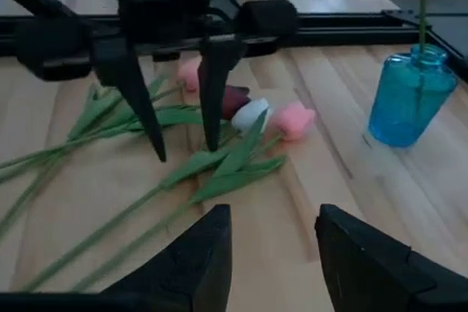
Which side edge of the image does the pink tulip near (293, 117) fail to be nearer to than the stem near (95, 276), right or left? -> left
If this photo were flipped left-to-right, on which side would the blue vase near (418, 82) appear, left or right? -> left
If the stem near (95, 276) should be pushed toward the blue vase near (418, 82), do the fingers go on its right or left side in the camera image? -> left
If y counts upward from the bottom of the image, does min(y of the stem near (95, 276), y of the blue vase near (418, 82)) equal the y of the stem near (95, 276)? -> yes
Which is less likely to get stuck when fed through a small hole, the pink tulip near (293, 117) or the blue vase near (418, 82)? -> the pink tulip
